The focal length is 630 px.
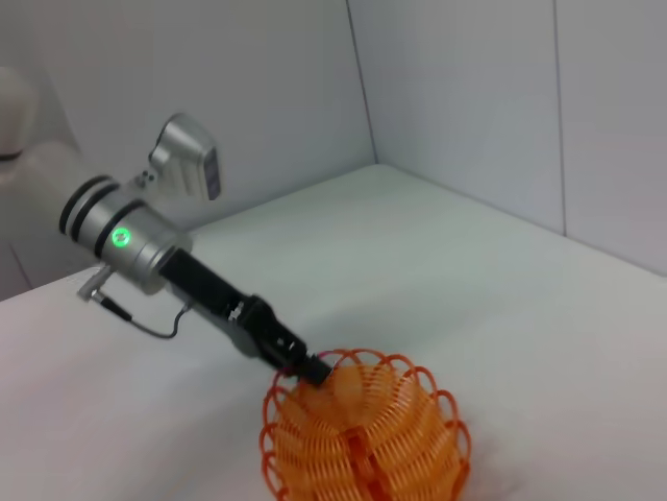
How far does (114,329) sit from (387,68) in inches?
20.02

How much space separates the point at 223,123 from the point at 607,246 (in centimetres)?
55.8

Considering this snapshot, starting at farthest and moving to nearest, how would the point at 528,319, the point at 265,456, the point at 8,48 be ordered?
the point at 8,48 > the point at 528,319 > the point at 265,456

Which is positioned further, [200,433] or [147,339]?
[147,339]

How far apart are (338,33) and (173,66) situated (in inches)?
9.94

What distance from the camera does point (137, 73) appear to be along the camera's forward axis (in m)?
0.85

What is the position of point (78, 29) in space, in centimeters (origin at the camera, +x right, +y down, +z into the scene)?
(-33.3, -28.3, 81.1)

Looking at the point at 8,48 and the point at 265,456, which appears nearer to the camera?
the point at 265,456

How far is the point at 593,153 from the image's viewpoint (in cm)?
59.2

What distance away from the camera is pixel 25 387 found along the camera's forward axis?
2.177ft

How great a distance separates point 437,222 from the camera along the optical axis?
2.572ft

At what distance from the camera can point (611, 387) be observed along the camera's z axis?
1.550ft

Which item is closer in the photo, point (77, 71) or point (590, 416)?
point (590, 416)

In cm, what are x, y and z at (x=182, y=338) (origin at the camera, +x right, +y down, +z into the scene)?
(-16.9, 9.3, 67.8)

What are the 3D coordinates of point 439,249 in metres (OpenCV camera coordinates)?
(0.113, -0.002, 0.720)

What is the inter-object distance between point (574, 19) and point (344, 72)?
0.48 meters

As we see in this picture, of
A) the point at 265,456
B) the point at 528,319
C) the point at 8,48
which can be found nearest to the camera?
the point at 265,456

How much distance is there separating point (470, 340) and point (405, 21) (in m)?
0.45

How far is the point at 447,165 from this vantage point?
84.3 centimetres

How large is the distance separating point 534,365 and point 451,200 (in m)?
0.35

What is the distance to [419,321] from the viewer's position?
0.60m

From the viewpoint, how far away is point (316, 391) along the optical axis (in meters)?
0.48

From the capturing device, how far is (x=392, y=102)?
3.028 ft
